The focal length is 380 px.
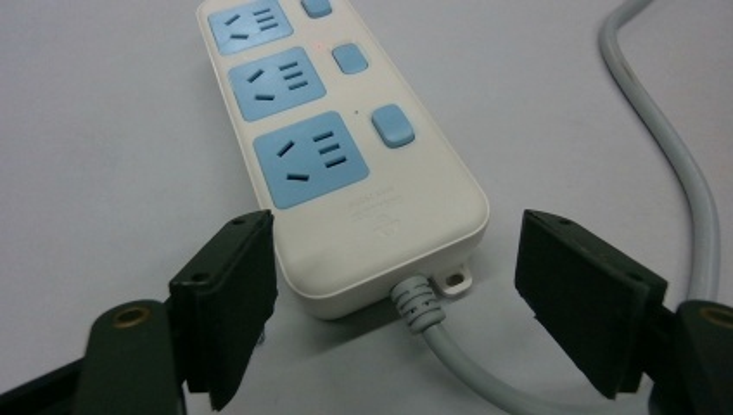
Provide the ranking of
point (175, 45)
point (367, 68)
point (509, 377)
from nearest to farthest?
point (509, 377) < point (367, 68) < point (175, 45)

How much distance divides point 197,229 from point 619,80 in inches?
8.28

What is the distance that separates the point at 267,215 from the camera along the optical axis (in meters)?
0.091

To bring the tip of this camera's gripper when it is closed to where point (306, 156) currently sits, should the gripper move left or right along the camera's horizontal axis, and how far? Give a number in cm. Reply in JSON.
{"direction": "left", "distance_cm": 3.1}

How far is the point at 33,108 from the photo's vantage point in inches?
7.60

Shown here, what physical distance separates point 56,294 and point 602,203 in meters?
0.220

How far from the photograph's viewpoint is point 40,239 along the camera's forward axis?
155 millimetres

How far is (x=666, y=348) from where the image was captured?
6.3 cm

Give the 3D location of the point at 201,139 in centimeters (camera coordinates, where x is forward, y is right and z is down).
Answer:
(17.9, -7.9, -3.3)

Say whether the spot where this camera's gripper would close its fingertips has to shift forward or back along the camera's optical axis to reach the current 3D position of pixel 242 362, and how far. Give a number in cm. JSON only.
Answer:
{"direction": "back", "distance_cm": 3.9}

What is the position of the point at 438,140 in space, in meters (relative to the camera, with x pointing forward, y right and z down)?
(0.137, 0.026, -0.024)

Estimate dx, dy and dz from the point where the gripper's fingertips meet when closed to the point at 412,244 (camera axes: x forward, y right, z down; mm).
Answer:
(4, 5, 4)

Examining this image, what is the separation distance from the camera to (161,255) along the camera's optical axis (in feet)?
0.490

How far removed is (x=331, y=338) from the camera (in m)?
0.133

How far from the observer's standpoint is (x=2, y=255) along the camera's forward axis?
152mm

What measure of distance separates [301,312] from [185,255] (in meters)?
0.053

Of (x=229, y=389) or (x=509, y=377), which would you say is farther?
(x=509, y=377)

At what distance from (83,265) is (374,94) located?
134mm

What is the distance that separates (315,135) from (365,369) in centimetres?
8.4

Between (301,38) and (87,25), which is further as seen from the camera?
(87,25)

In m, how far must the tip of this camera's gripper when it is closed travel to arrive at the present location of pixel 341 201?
0.023

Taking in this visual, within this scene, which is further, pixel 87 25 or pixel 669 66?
pixel 87 25

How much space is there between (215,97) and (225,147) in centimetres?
3.5

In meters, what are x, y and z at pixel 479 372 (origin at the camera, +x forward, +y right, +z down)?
(0.119, 0.036, 0.053)

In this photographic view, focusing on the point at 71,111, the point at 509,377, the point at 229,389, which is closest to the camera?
the point at 229,389

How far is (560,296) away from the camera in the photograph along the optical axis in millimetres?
83

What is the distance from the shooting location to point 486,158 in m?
0.167
